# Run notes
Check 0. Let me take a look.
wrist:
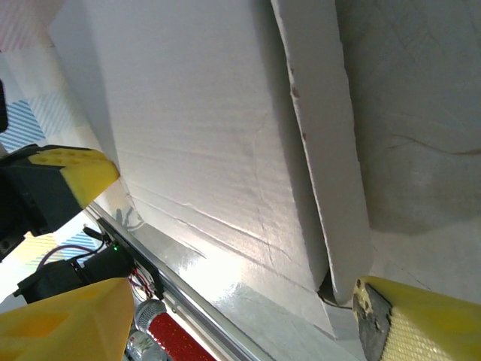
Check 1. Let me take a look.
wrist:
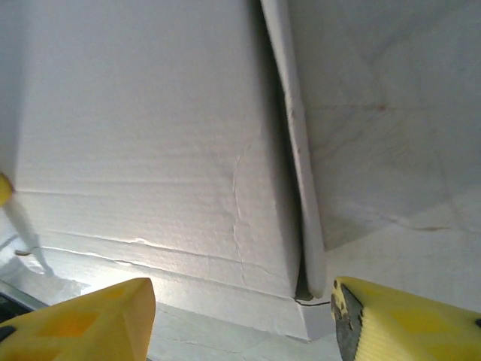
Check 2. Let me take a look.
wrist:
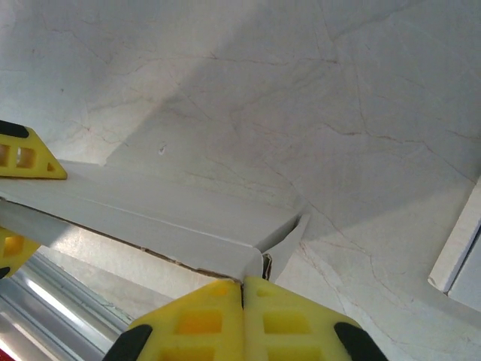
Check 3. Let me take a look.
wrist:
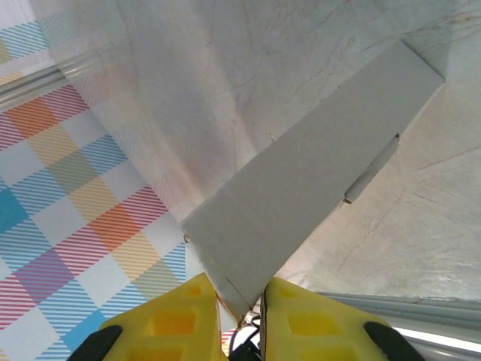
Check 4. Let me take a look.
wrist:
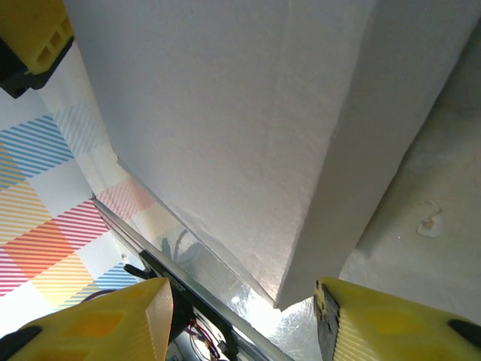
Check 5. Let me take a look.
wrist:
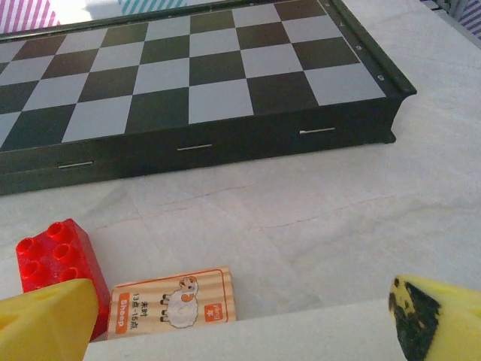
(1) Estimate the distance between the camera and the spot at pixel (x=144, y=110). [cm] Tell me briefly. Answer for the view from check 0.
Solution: I'd say 16.1 cm.
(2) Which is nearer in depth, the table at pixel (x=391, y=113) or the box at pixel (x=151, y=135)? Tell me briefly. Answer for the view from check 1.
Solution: The table is closer.
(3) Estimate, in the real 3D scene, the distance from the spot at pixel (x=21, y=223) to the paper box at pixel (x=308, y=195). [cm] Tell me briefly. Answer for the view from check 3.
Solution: ~77.3 cm
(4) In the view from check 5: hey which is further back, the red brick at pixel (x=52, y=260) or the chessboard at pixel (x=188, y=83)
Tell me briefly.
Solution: The chessboard lies farther out.
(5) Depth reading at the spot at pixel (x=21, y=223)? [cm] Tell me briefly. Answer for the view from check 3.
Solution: 66.4 cm.
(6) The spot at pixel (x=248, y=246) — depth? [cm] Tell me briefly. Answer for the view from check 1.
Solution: Around 12.7 cm.
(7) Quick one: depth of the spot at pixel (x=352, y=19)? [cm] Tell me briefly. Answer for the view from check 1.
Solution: Close to 9.5 cm.
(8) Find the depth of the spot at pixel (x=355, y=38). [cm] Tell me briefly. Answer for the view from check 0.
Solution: Approximately 9.1 cm.
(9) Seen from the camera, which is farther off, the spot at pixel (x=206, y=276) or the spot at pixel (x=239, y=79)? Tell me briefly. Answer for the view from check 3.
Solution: The spot at pixel (x=239, y=79) is farther.
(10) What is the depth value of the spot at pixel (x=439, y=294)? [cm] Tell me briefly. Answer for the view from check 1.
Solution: Approximately 12.9 cm.
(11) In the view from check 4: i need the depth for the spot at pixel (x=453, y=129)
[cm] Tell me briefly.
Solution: That's 7.0 cm.
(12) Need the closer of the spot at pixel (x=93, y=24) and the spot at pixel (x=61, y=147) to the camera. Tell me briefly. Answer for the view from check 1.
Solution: Closer: the spot at pixel (x=93, y=24)
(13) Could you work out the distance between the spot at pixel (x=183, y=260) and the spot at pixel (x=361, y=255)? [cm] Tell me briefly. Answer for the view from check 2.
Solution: roughly 16.7 cm
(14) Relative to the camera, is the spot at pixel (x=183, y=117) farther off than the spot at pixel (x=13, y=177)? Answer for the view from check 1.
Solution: No.
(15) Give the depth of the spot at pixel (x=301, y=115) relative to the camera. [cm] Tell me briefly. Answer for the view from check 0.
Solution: It's roughly 8.3 cm from the lens.
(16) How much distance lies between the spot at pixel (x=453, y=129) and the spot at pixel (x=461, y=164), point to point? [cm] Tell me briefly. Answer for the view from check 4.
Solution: Roughly 0.9 cm.
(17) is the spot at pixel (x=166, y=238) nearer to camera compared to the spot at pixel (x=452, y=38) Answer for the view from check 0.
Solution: No.
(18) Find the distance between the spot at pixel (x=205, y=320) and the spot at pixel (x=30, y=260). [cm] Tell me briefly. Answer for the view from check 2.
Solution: About 35.2 cm apart.
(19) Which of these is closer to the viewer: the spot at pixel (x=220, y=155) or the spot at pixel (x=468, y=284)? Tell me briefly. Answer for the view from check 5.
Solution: That would be the spot at pixel (x=468, y=284).
